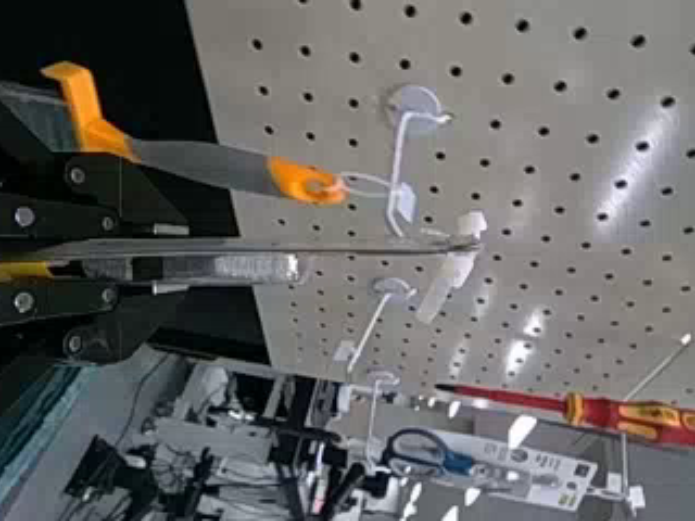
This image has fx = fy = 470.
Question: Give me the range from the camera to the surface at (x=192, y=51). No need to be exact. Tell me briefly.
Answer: I'd say 31 cm.

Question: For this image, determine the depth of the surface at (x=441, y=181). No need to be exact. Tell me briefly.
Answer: Around 32 cm.

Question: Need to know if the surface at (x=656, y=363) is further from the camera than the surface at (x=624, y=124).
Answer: Yes.

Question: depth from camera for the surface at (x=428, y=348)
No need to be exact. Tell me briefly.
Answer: Roughly 48 cm from the viewpoint.

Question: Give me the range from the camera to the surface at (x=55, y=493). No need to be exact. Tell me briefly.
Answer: It's 176 cm away.

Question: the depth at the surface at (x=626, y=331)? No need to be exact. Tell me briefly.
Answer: It's about 39 cm away.

